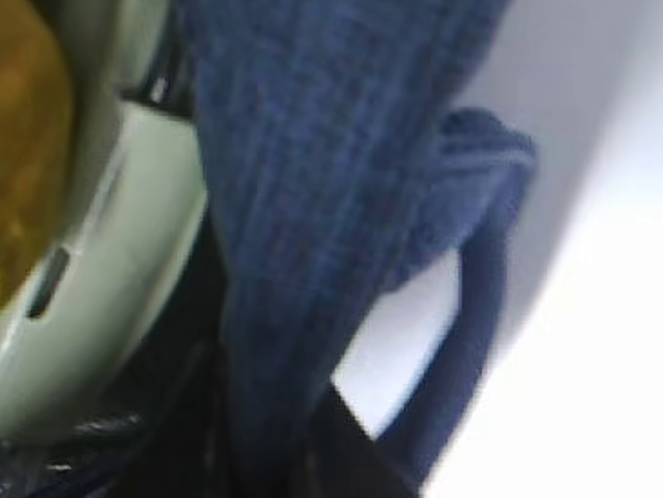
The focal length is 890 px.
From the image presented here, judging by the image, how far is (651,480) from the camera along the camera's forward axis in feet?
0.775

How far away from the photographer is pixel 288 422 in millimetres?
95

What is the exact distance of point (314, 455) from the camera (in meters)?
0.089

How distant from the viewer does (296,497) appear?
8.2 cm

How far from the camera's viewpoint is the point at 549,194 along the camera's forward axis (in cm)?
22.8

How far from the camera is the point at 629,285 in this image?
226mm

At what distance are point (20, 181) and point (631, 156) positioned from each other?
150 millimetres

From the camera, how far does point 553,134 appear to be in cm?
22.4

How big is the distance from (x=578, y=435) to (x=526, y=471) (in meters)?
0.019

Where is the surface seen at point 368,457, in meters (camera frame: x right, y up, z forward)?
(0.004, -0.021, 0.089)

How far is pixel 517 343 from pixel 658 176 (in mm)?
56

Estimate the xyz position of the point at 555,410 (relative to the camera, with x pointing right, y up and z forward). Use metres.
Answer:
(0.059, -0.042, 0.242)

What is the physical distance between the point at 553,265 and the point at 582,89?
0.045 meters

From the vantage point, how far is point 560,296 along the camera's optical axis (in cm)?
23.4

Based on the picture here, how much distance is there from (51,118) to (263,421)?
58 mm

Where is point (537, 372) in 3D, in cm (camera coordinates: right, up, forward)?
(5.4, -3.2, 24.2)

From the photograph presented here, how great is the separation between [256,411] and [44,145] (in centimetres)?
5.4

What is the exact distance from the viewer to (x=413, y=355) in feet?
0.817
